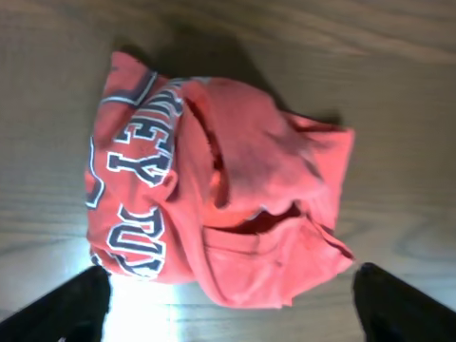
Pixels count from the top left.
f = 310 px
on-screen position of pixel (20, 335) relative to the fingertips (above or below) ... below
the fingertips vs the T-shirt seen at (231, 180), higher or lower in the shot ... lower
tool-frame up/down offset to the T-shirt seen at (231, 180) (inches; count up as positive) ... -1
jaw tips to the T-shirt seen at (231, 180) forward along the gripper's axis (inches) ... 4
